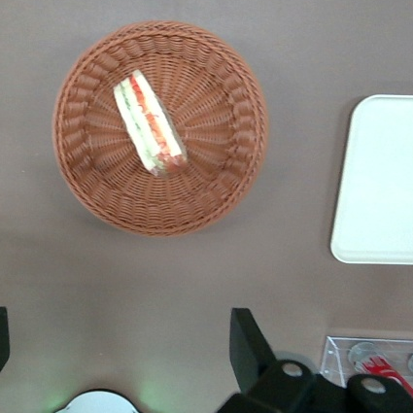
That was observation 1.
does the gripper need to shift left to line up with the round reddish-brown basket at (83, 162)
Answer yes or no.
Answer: yes
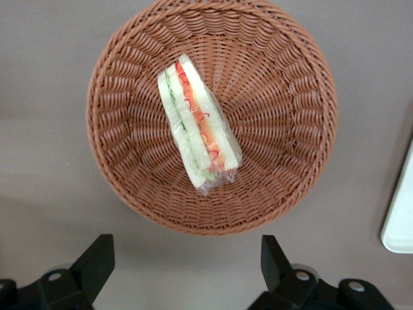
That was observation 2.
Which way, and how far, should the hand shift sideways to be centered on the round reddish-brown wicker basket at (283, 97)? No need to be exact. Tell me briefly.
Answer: It comes to 109mm to the right.
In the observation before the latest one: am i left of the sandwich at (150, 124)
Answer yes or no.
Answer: yes
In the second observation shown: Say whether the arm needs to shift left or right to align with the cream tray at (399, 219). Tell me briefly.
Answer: My answer: right.
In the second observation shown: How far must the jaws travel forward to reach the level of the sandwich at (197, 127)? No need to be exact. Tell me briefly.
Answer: About 97mm, forward only.
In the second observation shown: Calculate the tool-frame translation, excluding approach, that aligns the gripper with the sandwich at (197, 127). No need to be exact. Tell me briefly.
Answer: 2mm to the right and 68mm up in the gripper frame.
